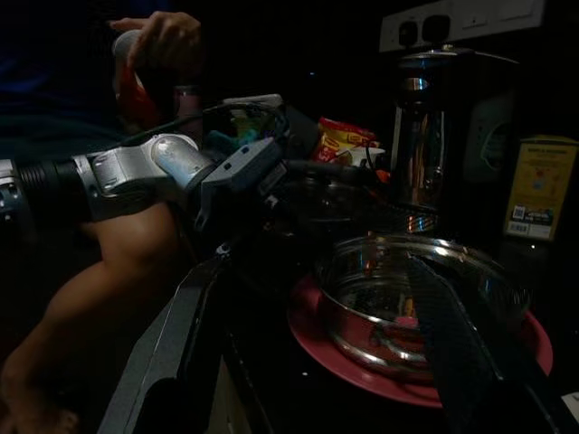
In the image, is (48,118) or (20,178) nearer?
(20,178)

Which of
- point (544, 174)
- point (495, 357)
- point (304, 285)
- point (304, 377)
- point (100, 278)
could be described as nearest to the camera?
point (495, 357)

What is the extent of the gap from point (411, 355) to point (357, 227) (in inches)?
12.66

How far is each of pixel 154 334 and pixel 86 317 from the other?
684mm

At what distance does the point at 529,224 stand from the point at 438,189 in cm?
14.1

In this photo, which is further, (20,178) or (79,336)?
(79,336)

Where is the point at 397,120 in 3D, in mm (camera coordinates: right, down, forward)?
(160, -132, 541)

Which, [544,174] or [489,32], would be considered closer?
[544,174]

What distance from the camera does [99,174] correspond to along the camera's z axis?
0.305 m

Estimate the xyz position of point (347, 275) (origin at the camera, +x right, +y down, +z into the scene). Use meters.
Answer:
(0.053, 0.059, 0.335)

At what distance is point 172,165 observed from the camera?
32.0cm

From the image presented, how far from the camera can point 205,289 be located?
85mm

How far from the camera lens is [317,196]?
2.202ft

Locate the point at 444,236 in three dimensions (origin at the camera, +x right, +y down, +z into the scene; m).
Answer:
(0.209, 0.035, 0.492)

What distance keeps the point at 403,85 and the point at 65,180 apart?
1.288 ft

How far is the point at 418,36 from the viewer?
0.793 metres

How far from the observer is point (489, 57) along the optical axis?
0.459m

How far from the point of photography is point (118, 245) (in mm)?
610

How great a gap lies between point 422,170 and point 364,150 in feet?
0.970

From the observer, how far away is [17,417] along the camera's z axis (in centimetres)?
72.7

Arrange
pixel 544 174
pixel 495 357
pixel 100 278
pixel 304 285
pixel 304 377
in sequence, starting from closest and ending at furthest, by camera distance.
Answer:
pixel 495 357 < pixel 304 377 < pixel 304 285 < pixel 544 174 < pixel 100 278

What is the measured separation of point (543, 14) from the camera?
1.869ft

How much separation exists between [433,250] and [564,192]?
285mm
